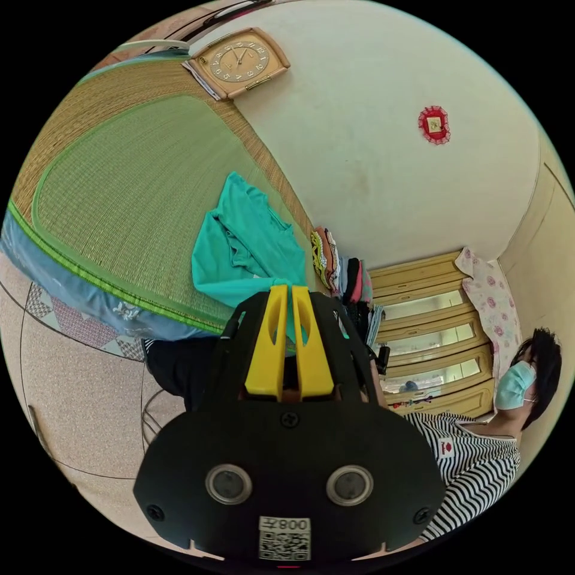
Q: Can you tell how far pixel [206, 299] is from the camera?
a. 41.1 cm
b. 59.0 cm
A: a. 41.1 cm
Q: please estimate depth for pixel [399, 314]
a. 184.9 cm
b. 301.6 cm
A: a. 184.9 cm
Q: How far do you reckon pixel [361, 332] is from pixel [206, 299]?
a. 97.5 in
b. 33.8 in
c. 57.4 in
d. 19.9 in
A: c. 57.4 in
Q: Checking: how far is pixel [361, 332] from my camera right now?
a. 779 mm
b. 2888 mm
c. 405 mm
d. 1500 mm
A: d. 1500 mm
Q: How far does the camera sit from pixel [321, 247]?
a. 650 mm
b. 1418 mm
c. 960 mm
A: b. 1418 mm
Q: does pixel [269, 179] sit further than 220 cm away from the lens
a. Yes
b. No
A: b. No
